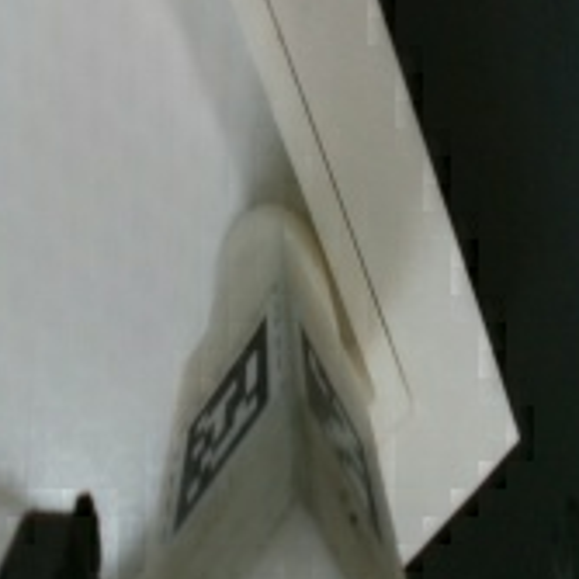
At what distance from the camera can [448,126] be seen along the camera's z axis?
0.500 feet

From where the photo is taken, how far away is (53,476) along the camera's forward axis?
0.532ft

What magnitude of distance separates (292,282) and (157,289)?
5.6 cm

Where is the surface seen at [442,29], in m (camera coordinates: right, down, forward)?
(0.041, -0.040, 0.148)

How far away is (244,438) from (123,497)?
0.093 meters

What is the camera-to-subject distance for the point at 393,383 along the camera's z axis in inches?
5.29

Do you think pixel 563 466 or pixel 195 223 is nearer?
pixel 195 223

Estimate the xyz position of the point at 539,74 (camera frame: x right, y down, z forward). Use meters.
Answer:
(0.069, -0.034, 0.151)

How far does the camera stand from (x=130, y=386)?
0.158 metres

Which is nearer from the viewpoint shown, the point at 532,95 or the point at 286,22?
the point at 286,22

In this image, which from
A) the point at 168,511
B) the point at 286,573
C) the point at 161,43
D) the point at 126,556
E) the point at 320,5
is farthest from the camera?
the point at 126,556

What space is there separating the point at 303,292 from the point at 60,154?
74 mm

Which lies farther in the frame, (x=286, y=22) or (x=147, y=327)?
(x=147, y=327)

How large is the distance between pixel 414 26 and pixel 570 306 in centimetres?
6.8

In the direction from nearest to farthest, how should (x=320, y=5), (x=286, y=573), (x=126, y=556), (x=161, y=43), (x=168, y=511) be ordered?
1. (x=286, y=573)
2. (x=168, y=511)
3. (x=320, y=5)
4. (x=161, y=43)
5. (x=126, y=556)

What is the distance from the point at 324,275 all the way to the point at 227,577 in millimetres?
73

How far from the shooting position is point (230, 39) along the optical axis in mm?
143

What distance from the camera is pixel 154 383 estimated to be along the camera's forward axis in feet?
0.520

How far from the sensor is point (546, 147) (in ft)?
0.508

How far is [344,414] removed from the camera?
0.103 metres

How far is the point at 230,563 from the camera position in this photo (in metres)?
0.070

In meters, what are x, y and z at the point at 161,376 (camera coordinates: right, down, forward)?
(-0.037, 0.014, 0.158)

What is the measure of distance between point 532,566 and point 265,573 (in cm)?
14.2
